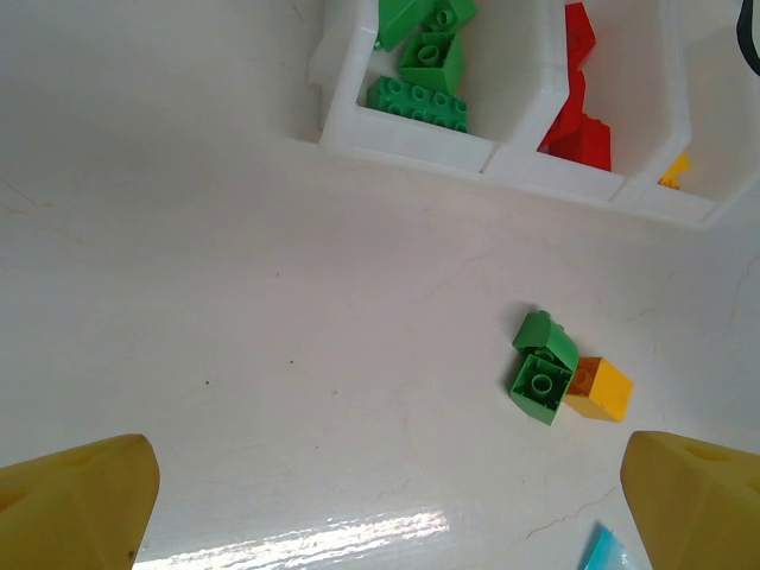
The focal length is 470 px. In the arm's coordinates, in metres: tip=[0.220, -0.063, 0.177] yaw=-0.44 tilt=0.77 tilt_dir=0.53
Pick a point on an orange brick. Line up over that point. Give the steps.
Orange brick: pixel (599, 390)
Spot straight below the gripper: (232, 401)
Offset right in the image ≈ 0.237 m
Offset up in the image ≈ -0.002 m
Image right, in the arm's axes = (cos(yaw), sin(yaw)) = (cos(-0.44), sin(-0.44)) = (0.905, -0.426)
Image up, in the arm's axes = (-sin(yaw), cos(yaw)) = (0.426, 0.905)
Move = offset right · image right + offset up · image up = 0.237 · (0.905, -0.426) + (-0.002) · (0.426, 0.905) = (0.214, -0.103) m
Target = tip + move = (0.220, -0.063) + (0.214, -0.103) = (0.434, -0.166) m
Distance to move = √(0.214² + (-0.103)²) = 0.237 m
Lined up before moving (within 0.02 m)? 0.237 ≥ 0.02, so no
